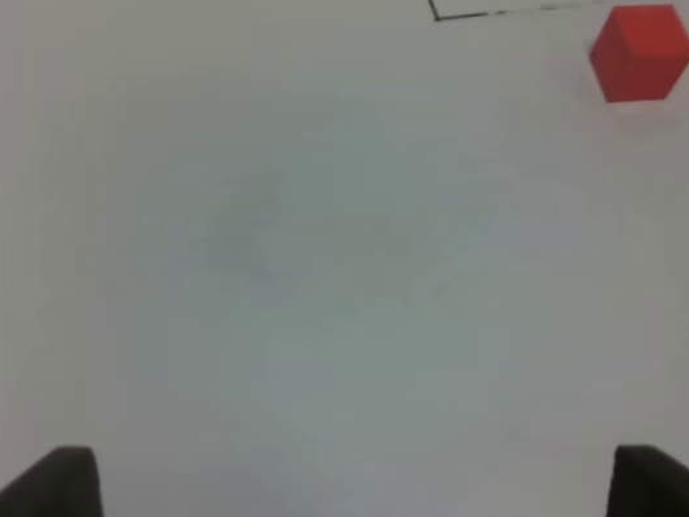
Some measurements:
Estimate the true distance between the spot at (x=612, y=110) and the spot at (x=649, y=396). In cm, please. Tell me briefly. The distance from the spot at (x=612, y=110) to the spot at (x=649, y=396) is 18.1 cm.
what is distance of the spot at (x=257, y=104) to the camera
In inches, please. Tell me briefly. The spot at (x=257, y=104) sits 18.4 in from the camera.
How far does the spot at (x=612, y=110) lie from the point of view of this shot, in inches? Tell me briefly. From the lens, the spot at (x=612, y=110) is about 18.8 in away.
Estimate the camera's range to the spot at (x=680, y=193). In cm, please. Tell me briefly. The spot at (x=680, y=193) lies at roughly 44.9 cm from the camera.
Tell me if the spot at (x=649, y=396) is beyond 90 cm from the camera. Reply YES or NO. NO
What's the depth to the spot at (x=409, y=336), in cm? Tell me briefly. The spot at (x=409, y=336) lies at roughly 39.4 cm from the camera.
